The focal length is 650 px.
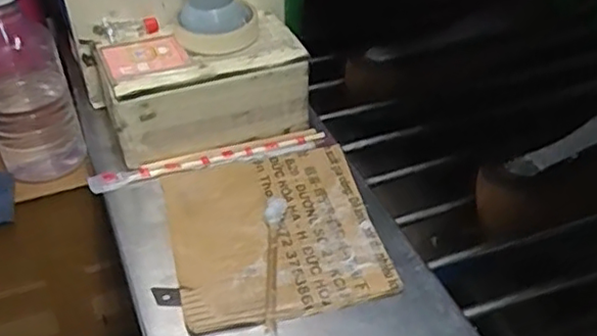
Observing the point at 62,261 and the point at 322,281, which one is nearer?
the point at 322,281

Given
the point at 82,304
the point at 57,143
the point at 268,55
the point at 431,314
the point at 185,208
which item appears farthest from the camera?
the point at 82,304

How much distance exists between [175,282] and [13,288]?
0.384m

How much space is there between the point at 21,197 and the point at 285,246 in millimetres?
363

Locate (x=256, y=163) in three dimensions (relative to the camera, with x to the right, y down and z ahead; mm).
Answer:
(-42, -4, 650)

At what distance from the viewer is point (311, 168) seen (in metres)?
0.644

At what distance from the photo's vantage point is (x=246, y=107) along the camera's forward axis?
25.86 inches

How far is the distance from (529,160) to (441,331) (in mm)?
231

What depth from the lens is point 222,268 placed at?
1.756 feet

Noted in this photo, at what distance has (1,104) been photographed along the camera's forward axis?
0.720 meters

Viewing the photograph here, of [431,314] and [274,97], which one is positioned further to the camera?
[274,97]

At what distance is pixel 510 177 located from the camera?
635 mm

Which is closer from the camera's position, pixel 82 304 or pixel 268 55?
pixel 268 55

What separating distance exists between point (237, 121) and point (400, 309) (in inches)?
10.30

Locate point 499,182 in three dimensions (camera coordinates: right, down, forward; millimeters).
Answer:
(199, 14, 639)

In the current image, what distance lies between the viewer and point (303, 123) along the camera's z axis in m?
0.691

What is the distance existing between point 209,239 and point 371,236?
0.141 metres

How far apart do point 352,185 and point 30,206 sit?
38.3 cm

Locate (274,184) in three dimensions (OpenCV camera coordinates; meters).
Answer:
(-0.023, 0.016, 0.621)

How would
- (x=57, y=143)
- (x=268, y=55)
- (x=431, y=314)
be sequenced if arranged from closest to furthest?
(x=431, y=314) → (x=268, y=55) → (x=57, y=143)

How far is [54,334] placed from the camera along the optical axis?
2.921ft

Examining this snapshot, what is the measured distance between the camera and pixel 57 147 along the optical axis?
2.516 feet

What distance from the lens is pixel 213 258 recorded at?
54.3 centimetres
